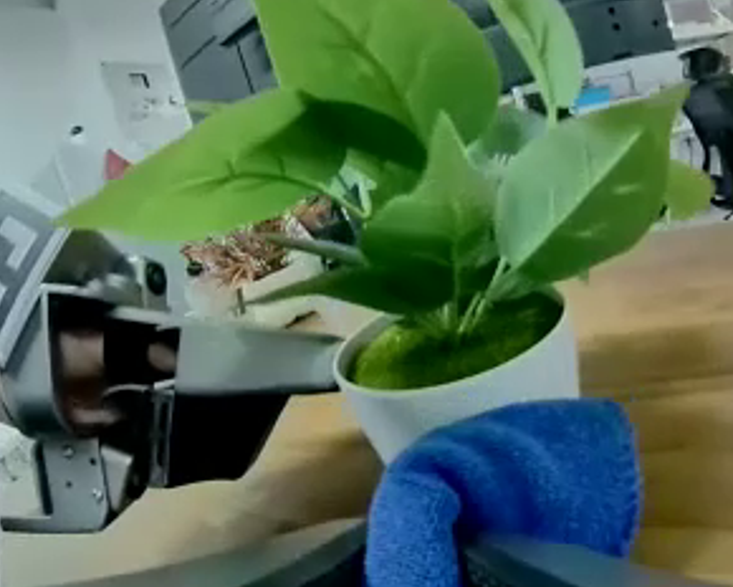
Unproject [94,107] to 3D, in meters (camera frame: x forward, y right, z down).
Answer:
(1.640, -1.340, -0.924)

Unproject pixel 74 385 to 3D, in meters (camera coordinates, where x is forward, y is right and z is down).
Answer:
(0.138, -0.121, 0.034)

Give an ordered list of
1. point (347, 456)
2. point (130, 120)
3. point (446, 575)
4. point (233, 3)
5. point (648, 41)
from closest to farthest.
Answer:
point (446, 575), point (347, 456), point (648, 41), point (233, 3), point (130, 120)

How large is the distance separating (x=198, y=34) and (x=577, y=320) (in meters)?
1.186

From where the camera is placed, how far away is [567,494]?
90 mm

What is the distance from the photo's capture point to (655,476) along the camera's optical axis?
12.2 centimetres

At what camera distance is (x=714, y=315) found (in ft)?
0.660

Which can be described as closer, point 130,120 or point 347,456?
point 347,456

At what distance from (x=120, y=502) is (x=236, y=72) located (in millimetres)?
1056

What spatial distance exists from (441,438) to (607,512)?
5.8 cm

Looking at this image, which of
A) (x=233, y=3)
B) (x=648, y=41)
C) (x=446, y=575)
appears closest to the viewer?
(x=446, y=575)

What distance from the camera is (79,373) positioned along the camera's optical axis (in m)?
0.139

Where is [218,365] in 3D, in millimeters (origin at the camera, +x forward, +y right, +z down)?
(149, -60, 28)

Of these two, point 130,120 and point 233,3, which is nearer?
point 233,3

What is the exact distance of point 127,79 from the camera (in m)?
1.836

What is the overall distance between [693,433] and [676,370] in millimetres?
55

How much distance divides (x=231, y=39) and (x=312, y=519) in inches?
39.45

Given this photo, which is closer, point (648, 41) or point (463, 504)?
point (463, 504)

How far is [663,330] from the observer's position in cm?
21.4

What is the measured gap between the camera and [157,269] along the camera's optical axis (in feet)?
0.677

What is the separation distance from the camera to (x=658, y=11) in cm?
47.4

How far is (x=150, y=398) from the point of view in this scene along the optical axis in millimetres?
164

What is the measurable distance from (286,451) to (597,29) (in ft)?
2.509
